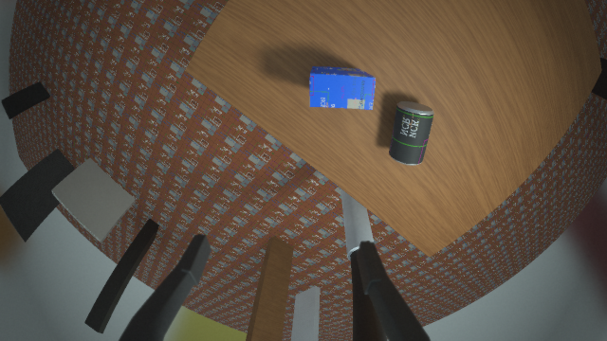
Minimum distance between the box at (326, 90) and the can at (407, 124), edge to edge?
7.2 cm
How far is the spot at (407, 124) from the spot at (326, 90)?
17.2 cm
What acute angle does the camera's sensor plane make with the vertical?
58 degrees
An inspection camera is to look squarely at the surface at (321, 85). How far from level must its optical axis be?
90 degrees
